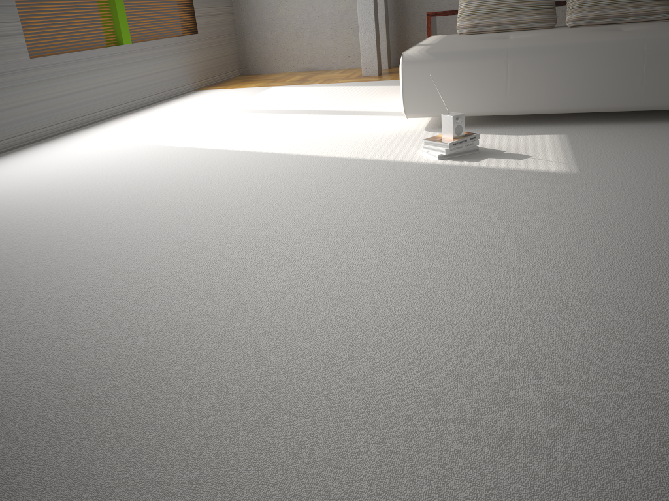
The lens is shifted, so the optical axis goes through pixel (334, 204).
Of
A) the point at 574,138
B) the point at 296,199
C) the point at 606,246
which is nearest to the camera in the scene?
the point at 606,246

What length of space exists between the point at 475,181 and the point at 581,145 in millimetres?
855

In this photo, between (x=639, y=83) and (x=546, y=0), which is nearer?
(x=639, y=83)

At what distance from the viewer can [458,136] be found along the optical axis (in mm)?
3233

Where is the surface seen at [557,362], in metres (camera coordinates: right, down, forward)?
(0.54, 0.38, 1.40)

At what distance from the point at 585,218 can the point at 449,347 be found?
3.39ft

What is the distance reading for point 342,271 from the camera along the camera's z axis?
6.51 feet

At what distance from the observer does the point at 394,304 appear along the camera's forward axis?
5.70 ft

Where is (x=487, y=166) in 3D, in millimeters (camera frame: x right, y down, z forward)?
(797, -200, 3003)

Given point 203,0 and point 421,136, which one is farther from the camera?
point 203,0

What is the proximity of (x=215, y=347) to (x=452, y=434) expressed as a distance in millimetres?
706

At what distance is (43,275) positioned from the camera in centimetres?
218

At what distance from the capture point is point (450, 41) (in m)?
4.35

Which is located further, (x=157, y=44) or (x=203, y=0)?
(x=203, y=0)

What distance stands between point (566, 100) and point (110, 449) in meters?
3.25

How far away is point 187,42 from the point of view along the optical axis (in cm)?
704

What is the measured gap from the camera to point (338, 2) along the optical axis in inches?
303

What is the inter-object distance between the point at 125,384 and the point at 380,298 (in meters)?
0.76

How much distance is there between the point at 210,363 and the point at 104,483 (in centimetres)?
42

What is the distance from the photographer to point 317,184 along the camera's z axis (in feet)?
9.75

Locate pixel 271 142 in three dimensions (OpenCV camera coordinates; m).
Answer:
(-0.44, -0.43, 4.00)

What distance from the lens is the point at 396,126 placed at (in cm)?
412

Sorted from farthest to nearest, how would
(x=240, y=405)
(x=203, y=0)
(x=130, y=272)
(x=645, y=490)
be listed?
(x=203, y=0), (x=130, y=272), (x=240, y=405), (x=645, y=490)
